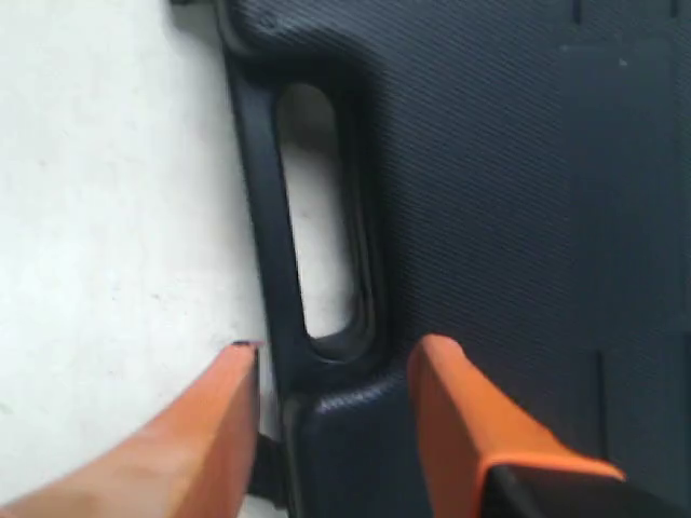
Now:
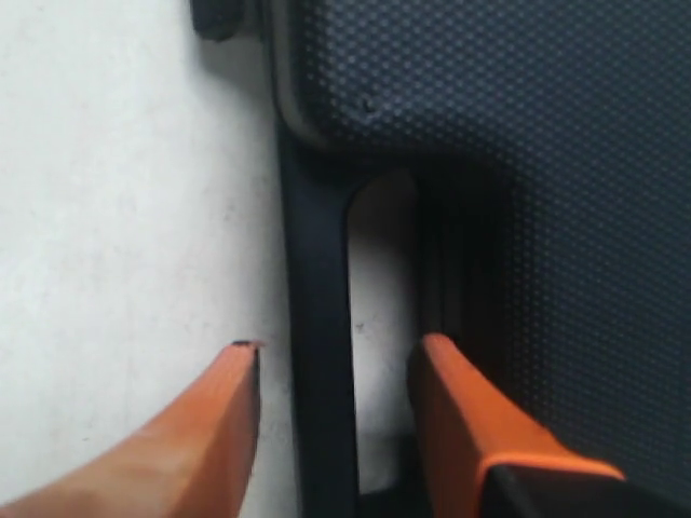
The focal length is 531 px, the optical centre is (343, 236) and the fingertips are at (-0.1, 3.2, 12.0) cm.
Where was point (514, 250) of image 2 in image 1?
[377, 136]
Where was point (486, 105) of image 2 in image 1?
[342, 21]
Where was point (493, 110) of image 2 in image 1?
[347, 24]
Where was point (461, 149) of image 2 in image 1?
[331, 51]
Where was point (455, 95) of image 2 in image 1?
[322, 15]
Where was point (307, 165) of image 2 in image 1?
[247, 79]
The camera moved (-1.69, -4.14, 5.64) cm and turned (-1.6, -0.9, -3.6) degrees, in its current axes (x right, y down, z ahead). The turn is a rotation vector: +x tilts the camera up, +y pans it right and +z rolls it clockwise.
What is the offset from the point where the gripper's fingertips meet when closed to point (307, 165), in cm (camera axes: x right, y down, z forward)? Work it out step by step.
Match in image 1: (247, 79)
Lens distortion: small
With the camera's turn undone = (247, 79) rotated by (1.6, 0.9, 3.6) degrees = (265, 58)
Disparity in y = 58 - 165 = -107 px
Pixels from centre = 58 - 236 = -178 px
Depth = (focal length · move down - pixels from centre · move ahead) / disparity = (531 · (-4.14) - (-178) · 5.64) / (-107) = (-2198.34 - (-1003.92)) / (-107) = -1194.42 / (-107) = 11.2 cm
Right of the camera = (x - centre x) · depth / focal length = (307 - 343) · 11.2 / 531 = -0.8 cm
Down from the camera = (y - centre y) · depth / focal length = (165 - 236) · 11.2 / 531 = -1.5 cm
From the fingertips = (right, down, depth) - fingertips = (-0.8, -1.5, 11.2) - (-0.1, 3.2, 12.0) = (-0.7, -4.7, -0.8) cm
Would the fingertips close on that exact spot? no
